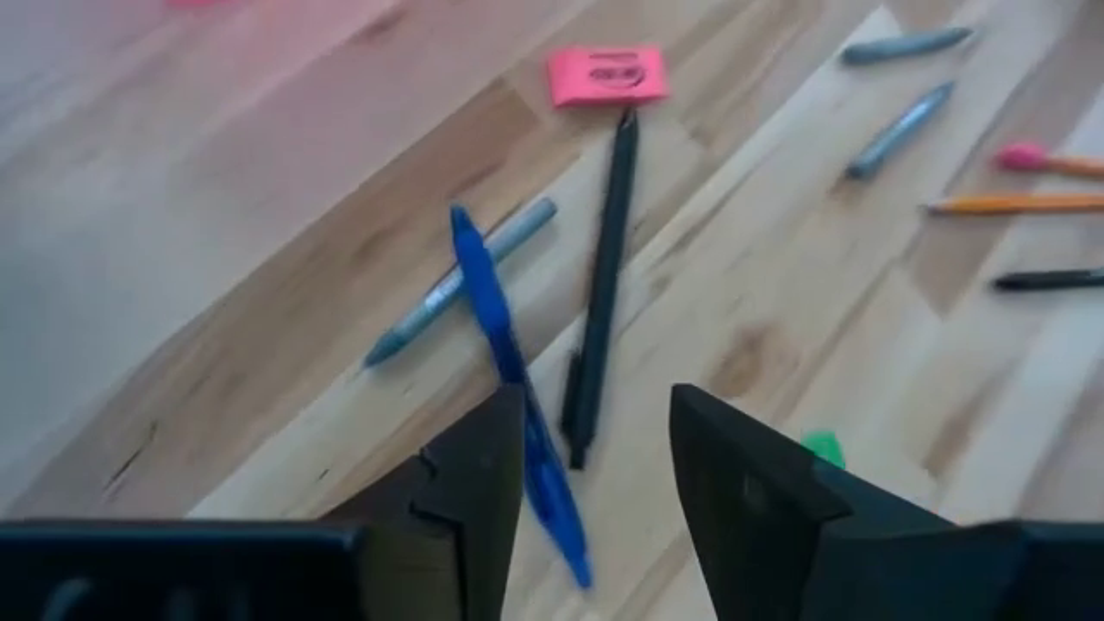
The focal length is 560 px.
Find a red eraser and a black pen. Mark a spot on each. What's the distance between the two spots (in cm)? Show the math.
Red eraser: pixel (599, 76), depth ≈ 22.6 cm
Black pen: pixel (589, 361), depth ≈ 20.9 cm
Offset across the image ≈ 11.4 cm
Depth offset = 22.6 − 20.9 = 1.7 cm
Straight-line distance = √(offset across the image² + depth offset²) = √(11.4² + 1.7²) = 11.5 cm
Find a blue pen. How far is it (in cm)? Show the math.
Pixel: (545, 476)
Edge pixels: (456, 206), (578, 584)
Size in pixels = √((578 − 456)² + (584 − 206)²) = 397 px
Actual size ≈ 14.6 cm
Depth = focal length × actual size ÷ size in pixels = 560 × 14.6 ÷ 397 = 20.6 cm
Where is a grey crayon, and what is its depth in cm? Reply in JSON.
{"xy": [523, 225], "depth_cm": 21.2}
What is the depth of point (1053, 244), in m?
0.299
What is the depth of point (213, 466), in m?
0.174
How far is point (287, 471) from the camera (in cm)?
18.0
